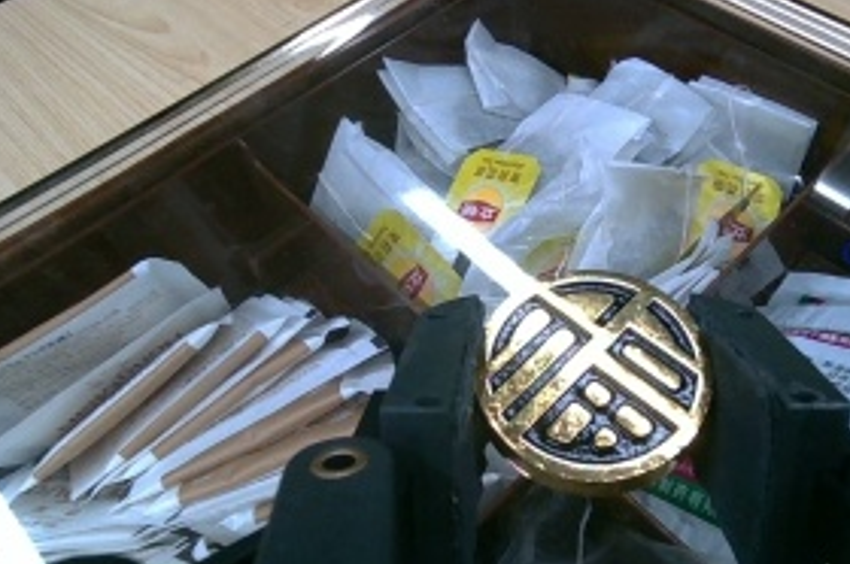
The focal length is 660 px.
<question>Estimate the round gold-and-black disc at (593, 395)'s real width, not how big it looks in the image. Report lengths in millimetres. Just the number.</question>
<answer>29</answer>
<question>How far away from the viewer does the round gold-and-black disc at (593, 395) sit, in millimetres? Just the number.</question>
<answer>86</answer>
